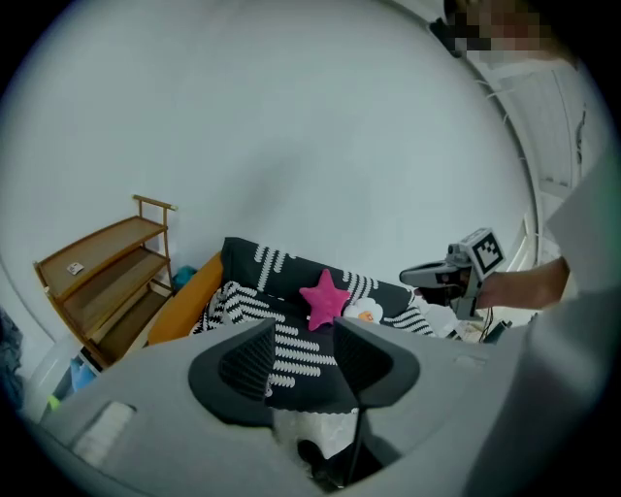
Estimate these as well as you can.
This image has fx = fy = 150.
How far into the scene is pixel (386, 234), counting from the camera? About 92.4 cm.
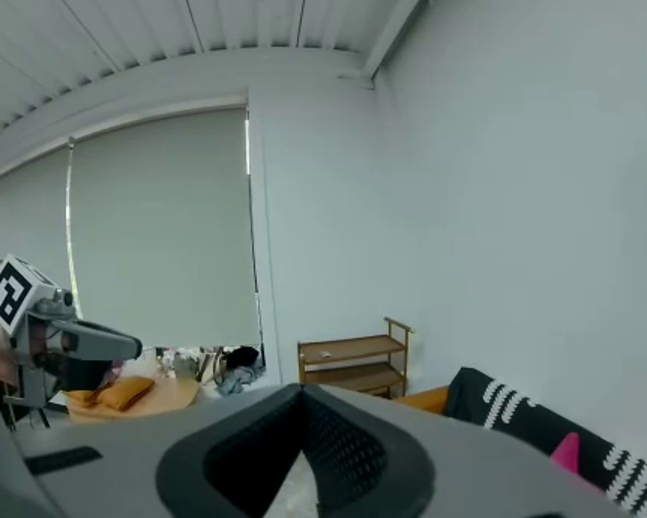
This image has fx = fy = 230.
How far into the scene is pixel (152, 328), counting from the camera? About 146.5 cm.
